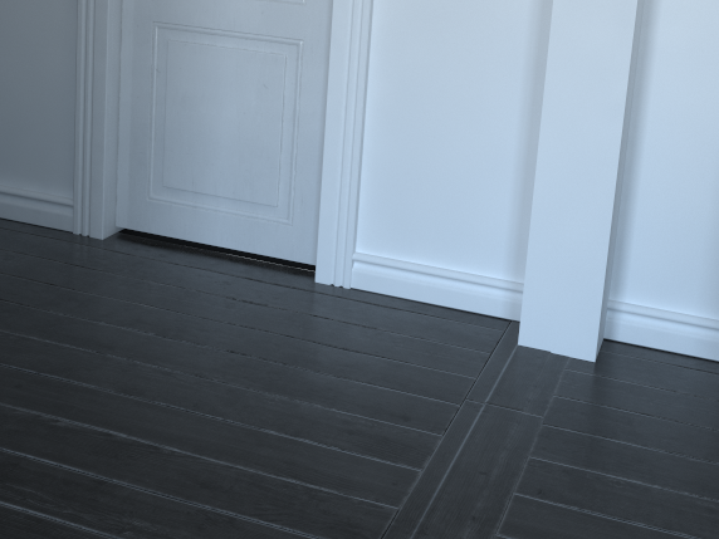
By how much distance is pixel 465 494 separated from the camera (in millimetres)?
2528

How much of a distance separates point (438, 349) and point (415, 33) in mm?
941

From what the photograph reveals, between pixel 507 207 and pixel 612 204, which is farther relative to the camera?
pixel 507 207

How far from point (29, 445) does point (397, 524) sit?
2.80 ft

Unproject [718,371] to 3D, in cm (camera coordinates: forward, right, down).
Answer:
(323, 102, 28)

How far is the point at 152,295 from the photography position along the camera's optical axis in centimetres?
345

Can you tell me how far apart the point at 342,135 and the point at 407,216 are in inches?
12.9

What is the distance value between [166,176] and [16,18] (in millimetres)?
763

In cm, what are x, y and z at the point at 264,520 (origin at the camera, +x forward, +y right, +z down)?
(239, -19, 51)

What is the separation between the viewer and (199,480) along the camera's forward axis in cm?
251

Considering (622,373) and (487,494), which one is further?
(622,373)

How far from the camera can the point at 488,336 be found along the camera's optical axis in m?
3.35

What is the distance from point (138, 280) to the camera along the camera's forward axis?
356cm

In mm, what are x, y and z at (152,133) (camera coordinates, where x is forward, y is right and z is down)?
(3787, -712, -464)

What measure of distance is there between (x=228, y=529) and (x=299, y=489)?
0.21m

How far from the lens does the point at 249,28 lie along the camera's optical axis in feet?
11.6

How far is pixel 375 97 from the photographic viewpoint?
3411 millimetres

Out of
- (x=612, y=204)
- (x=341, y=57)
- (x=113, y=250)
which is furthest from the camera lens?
(x=113, y=250)

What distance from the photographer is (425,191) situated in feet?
11.3

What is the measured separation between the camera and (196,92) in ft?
12.1

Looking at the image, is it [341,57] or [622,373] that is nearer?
[622,373]

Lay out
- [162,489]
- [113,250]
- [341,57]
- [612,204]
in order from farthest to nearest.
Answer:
[113,250] > [341,57] > [612,204] > [162,489]

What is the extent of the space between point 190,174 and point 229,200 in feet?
0.54
